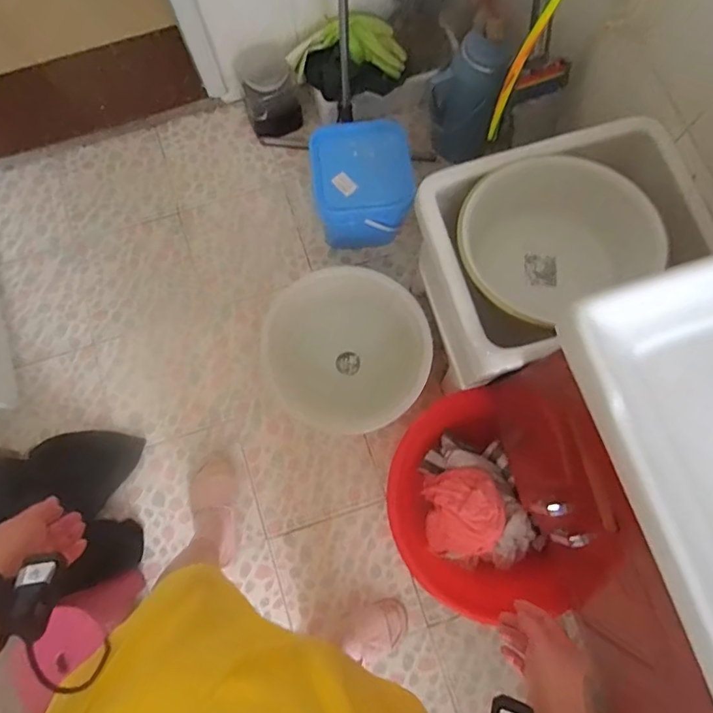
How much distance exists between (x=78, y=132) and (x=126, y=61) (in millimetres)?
265

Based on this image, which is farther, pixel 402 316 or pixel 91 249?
pixel 91 249

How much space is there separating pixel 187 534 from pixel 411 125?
1269 mm

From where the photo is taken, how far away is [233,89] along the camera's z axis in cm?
149.8

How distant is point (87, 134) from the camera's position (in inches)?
59.07

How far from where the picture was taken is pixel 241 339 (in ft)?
4.45

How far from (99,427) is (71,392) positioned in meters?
0.12

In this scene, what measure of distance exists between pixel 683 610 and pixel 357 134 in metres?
1.10

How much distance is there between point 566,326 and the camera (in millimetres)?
572

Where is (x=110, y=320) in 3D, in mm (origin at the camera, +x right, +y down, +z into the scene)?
(-678, -100, 1390)

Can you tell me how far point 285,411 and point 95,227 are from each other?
76.8 cm

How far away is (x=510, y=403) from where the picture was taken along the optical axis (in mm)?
1228

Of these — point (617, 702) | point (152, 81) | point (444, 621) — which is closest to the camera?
point (617, 702)

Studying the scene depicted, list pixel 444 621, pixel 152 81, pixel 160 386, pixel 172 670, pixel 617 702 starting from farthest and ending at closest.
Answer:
pixel 152 81 > pixel 160 386 > pixel 444 621 > pixel 617 702 > pixel 172 670

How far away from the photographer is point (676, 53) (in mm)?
916

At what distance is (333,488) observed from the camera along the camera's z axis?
1.28 metres

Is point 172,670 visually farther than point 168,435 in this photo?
No

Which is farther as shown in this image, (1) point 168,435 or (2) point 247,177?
(2) point 247,177

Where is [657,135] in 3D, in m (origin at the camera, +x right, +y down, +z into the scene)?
(0.538, -0.396, 0.917)

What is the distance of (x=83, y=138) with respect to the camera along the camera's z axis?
1500mm

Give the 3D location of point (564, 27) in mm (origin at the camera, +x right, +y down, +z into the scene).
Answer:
(448, -710, 1097)

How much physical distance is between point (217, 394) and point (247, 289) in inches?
11.72

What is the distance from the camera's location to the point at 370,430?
4.130 ft
